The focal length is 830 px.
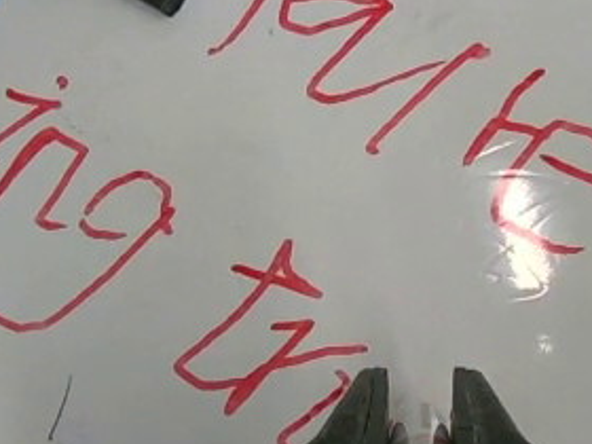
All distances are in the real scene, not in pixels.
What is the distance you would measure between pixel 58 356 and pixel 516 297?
0.386 feet

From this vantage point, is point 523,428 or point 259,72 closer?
point 523,428

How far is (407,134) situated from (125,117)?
2.88 inches

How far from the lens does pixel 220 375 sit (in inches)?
8.30

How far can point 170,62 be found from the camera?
0.732 feet

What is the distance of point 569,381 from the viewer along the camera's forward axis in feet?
0.618

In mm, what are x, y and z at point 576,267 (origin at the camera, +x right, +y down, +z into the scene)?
(66, 11, 190)

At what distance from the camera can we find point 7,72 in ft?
0.775

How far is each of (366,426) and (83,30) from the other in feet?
0.504

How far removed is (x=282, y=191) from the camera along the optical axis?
212mm

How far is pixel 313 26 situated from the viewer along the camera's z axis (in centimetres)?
21.3

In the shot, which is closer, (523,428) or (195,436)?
(523,428)

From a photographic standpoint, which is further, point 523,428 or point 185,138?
point 185,138

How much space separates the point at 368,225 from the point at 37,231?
0.287ft

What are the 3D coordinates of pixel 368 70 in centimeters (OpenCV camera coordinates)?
(1.8, -3.7, 20.8)

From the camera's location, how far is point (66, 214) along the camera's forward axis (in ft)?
0.743

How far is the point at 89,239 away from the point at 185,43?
0.056 metres

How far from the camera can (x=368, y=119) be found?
207 mm

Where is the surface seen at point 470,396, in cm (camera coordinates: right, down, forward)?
(2.8, 2.8, 12.9)

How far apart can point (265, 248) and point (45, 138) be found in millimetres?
66

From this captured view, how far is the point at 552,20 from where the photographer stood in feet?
0.642
